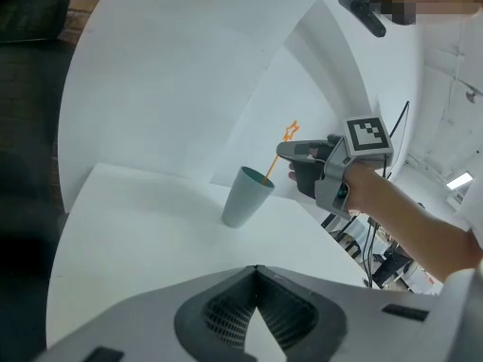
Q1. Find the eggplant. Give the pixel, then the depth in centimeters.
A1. eggplant not visible

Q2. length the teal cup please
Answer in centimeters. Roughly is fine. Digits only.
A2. 14

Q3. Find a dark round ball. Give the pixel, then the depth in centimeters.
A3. no dark round ball visible

